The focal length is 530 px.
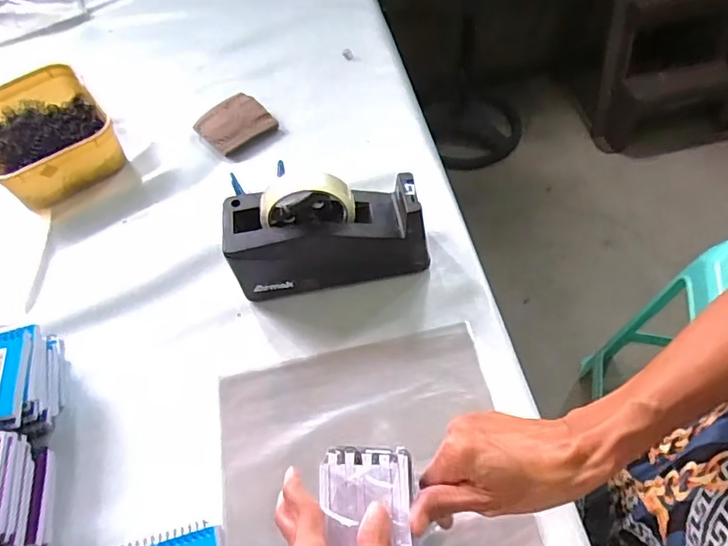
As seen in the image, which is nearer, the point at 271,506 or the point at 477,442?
the point at 477,442

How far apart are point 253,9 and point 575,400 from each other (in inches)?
43.38

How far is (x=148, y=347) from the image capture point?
56.9 cm

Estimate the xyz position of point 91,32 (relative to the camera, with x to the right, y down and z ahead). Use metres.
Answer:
(-0.492, -0.435, 0.958)

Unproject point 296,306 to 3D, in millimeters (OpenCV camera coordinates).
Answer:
(-73, 36, 579)

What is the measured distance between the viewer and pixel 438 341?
0.527 m

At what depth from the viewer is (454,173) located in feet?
6.051

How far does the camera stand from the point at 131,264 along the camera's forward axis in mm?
676

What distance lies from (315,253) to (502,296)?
1117 mm

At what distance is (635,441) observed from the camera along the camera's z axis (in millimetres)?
309

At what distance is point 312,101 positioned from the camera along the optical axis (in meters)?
0.804

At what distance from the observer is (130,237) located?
26.80 inches

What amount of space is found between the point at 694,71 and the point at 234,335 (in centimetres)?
188.6

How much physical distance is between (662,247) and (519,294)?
18.07 inches

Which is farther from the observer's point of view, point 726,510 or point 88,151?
point 88,151

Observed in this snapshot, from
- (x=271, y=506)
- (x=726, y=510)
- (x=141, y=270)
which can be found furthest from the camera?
(x=141, y=270)

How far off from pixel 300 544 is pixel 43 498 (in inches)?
13.05

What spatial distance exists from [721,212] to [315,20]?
1.364 meters

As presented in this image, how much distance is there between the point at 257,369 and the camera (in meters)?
0.535

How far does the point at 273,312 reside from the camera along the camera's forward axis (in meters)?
0.573

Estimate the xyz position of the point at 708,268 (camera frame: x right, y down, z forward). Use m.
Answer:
(0.557, -0.007, 0.856)

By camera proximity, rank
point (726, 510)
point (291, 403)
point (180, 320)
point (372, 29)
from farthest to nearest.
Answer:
1. point (372, 29)
2. point (180, 320)
3. point (291, 403)
4. point (726, 510)

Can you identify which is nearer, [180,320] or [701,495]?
[701,495]
